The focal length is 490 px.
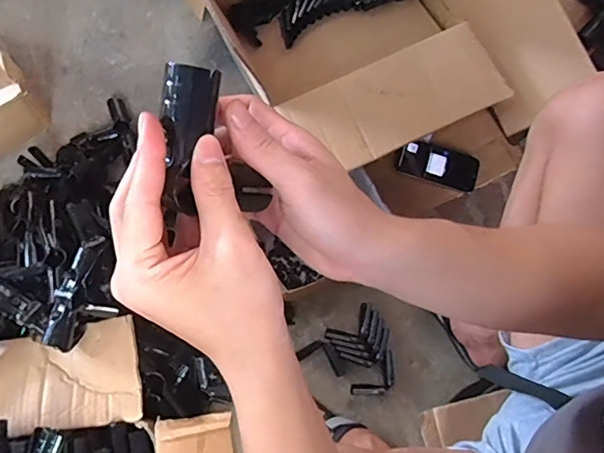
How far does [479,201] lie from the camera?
2.872 ft

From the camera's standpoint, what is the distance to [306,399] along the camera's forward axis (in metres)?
0.279

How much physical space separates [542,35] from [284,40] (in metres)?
0.394

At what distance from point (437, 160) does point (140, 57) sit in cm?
62.1

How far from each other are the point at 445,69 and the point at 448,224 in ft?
1.457

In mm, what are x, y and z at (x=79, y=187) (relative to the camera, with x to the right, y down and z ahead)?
(-358, -62, 783)

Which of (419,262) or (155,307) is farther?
(419,262)

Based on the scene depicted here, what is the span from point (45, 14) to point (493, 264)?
41.05 inches

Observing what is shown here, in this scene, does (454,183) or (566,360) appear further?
(454,183)

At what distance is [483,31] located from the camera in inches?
28.38

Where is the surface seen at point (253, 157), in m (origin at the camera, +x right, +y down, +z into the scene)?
(-0.028, -0.040, 0.284)

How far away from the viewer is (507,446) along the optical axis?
521 mm

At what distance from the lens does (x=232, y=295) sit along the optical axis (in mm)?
253

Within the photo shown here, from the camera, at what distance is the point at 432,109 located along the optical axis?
703mm

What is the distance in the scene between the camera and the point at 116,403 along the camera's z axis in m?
0.640

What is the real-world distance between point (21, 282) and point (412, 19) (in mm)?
718

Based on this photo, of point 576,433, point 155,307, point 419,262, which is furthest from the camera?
point 576,433

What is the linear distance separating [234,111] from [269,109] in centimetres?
4.5

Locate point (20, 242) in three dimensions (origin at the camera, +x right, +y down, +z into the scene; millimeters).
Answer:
(-411, 23, 709)

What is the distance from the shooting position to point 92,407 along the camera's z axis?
0.635m

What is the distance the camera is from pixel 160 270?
0.822ft

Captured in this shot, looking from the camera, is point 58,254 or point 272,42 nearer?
point 58,254

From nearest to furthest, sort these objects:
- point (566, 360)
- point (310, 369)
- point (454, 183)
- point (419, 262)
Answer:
point (419, 262) → point (566, 360) → point (310, 369) → point (454, 183)
